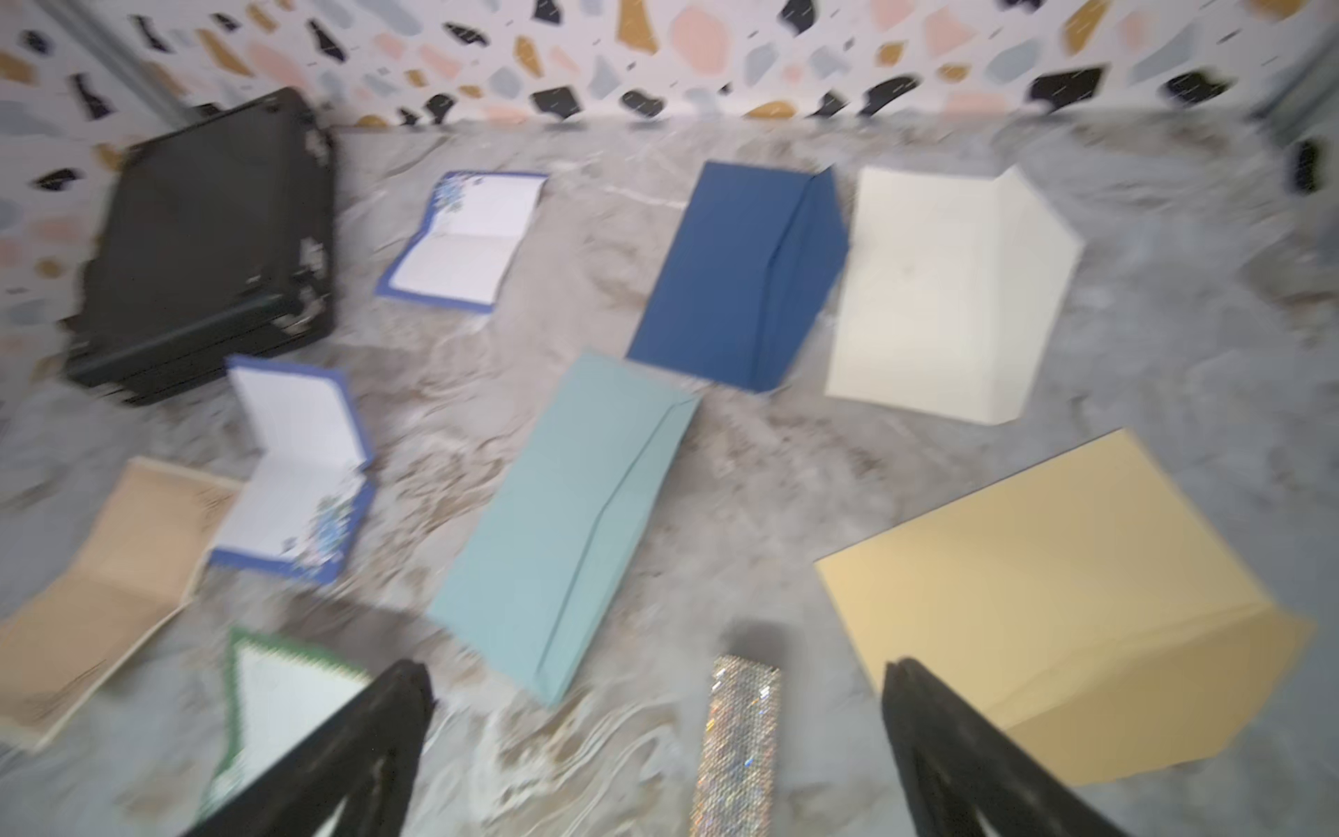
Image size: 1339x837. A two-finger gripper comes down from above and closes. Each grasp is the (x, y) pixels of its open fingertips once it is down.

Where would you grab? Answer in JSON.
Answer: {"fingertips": [[1000, 264], [1076, 280]]}

